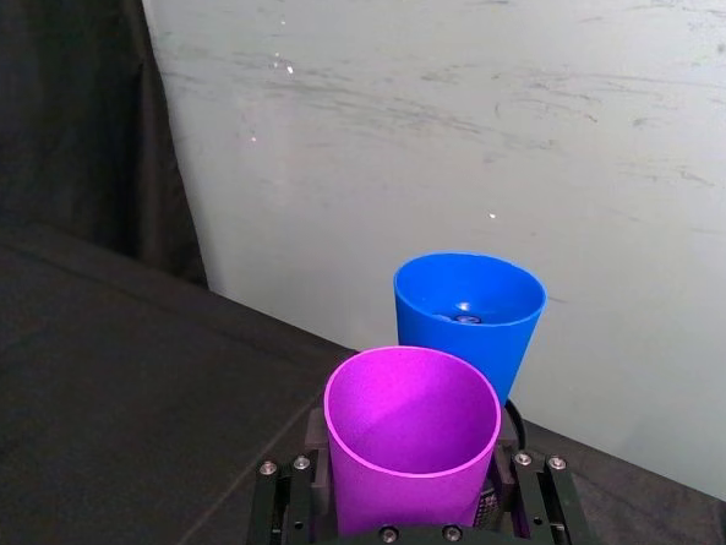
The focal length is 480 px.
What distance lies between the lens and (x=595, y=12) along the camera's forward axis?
443 mm

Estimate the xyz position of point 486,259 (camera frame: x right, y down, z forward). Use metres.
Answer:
(0.059, -0.006, 0.230)

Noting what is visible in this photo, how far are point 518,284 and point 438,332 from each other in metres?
0.058

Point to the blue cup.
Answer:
(470, 317)

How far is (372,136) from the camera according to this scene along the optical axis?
25.24 inches

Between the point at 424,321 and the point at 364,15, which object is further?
the point at 364,15

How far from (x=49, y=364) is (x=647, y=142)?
587mm

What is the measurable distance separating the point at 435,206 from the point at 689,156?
28.6 cm

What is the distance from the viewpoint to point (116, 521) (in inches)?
11.60

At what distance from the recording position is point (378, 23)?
22.38 inches

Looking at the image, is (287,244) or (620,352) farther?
(287,244)

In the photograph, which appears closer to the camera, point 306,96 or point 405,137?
point 405,137

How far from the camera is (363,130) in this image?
645 mm

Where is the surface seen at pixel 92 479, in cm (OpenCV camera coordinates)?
(-17.8, 13.6, 31.9)

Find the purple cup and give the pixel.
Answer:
(410, 443)

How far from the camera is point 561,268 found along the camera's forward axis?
0.572 meters

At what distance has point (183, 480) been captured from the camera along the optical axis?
319mm

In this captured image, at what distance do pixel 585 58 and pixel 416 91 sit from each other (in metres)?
0.192

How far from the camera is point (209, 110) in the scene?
0.795 m
